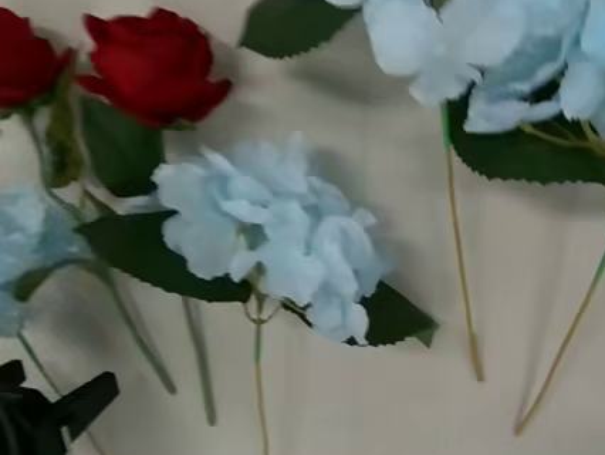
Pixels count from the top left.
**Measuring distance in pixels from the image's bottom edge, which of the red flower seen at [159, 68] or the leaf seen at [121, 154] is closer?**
the leaf

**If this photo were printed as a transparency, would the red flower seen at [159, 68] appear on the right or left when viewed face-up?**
left

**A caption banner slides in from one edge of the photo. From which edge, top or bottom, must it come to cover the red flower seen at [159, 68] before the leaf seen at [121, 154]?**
top

